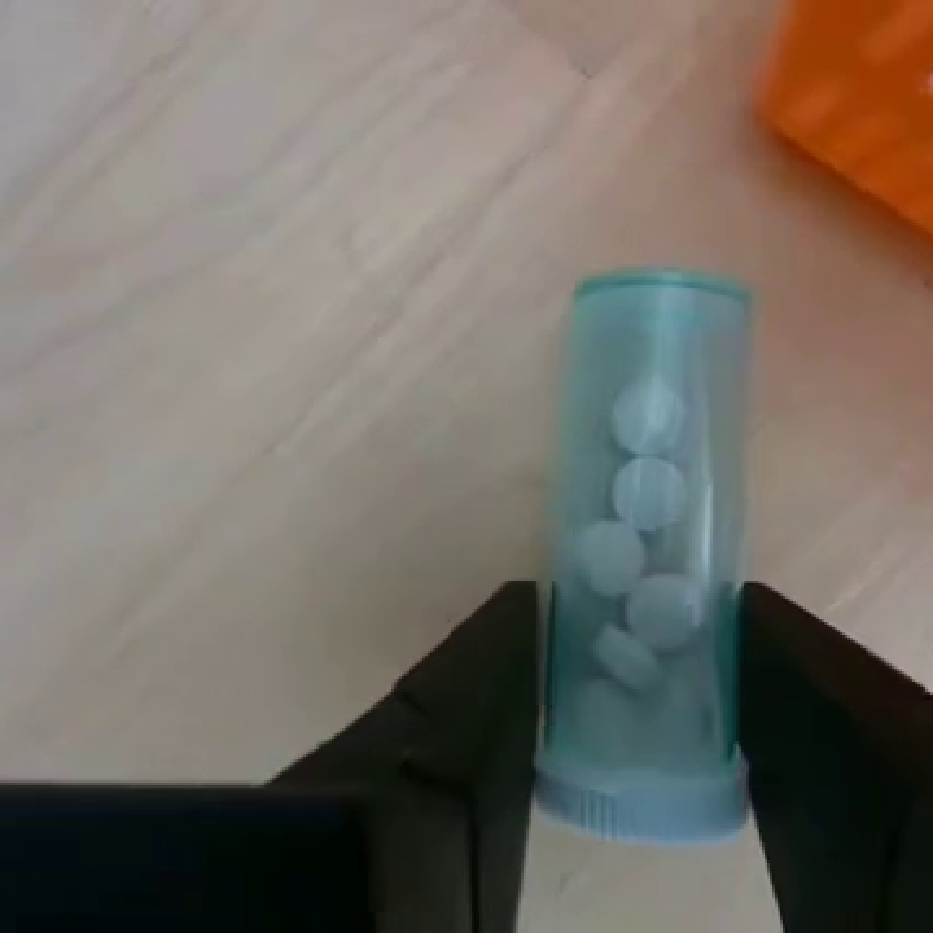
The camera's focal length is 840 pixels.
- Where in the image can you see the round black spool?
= Not found.
- Where in the image can you see the small translucent teal pill vial?
= (651, 467)
